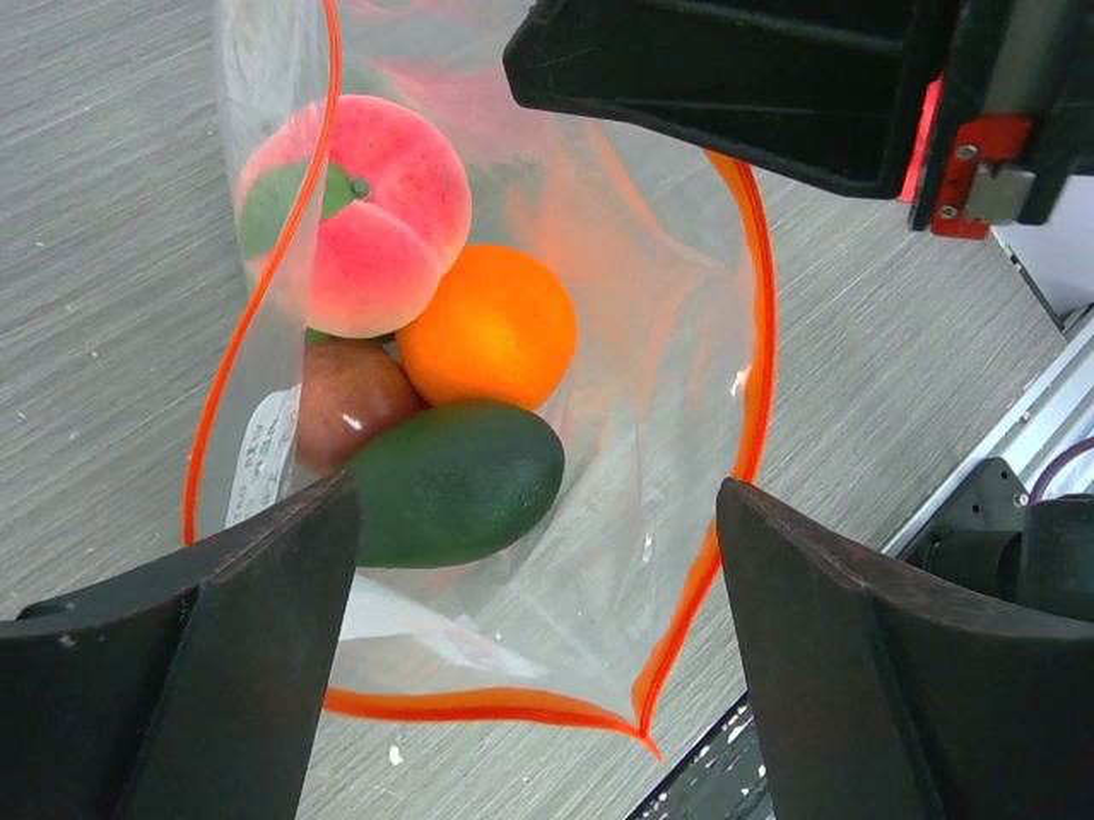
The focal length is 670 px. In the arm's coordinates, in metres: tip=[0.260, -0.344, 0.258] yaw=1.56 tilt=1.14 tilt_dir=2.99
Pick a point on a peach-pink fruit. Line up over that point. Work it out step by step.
Peach-pink fruit: at (397, 195)
Going straight down, the gripper lands at: (457, 521)
Gap right in the image ~ -0.032 m
Gap up in the image ~ 0.101 m
Image right, in the arm's axes = (cos(yaw), sin(yaw)) = (cos(1.56), sin(1.56)) = (0.011, 1.000)
Image up, in the arm's axes = (-sin(yaw), cos(yaw)) = (-1.000, 0.011)
Move = gap right * image right + gap up * image up = -0.032 * (0.011, 1.000) + 0.101 * (-1.000, 0.011) = (-0.101, -0.031) m
New position = tip + move = (0.260, -0.344) + (-0.101, -0.031) = (0.159, -0.375) m
Length of the move = sqrt((-0.101)**2 + (-0.031)**2) = 0.106 m
Lined up before moving (within 0.02 m)? 0.106 >= 0.02, so no
